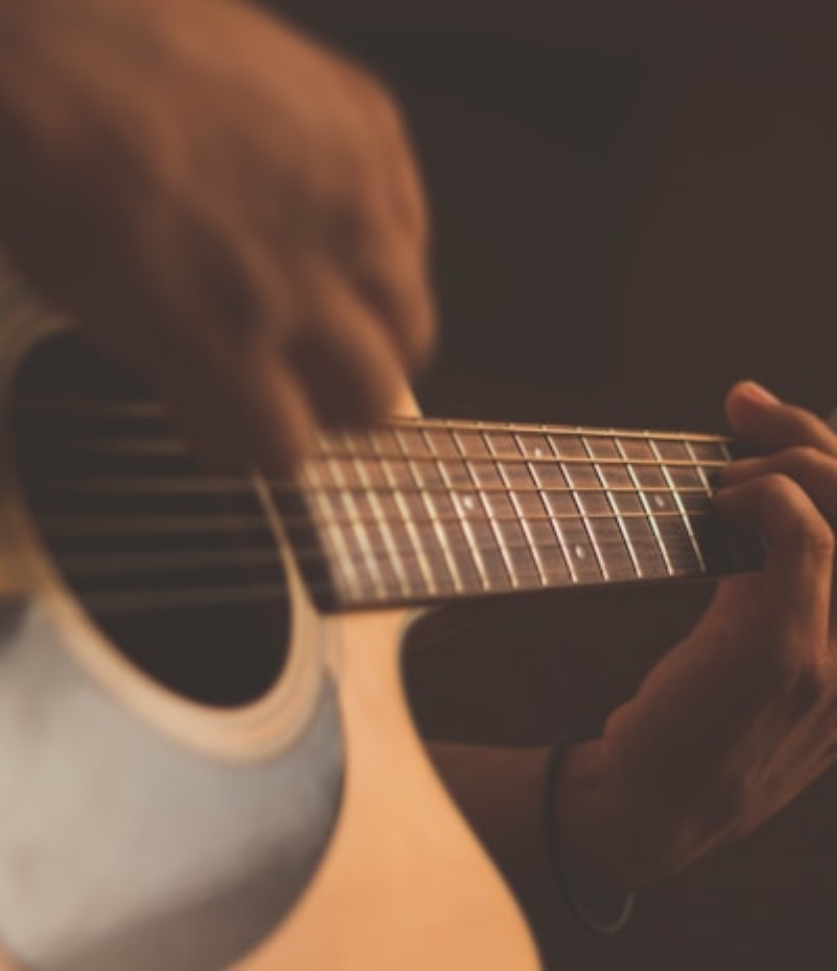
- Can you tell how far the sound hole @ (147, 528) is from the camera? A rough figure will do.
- 50 cm.
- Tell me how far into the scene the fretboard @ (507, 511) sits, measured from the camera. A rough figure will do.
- 61 cm.
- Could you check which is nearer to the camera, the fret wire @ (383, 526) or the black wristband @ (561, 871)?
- The fret wire.
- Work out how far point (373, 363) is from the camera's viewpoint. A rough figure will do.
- 45 cm.
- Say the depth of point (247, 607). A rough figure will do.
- 53 cm.
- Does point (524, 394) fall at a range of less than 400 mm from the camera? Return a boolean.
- False
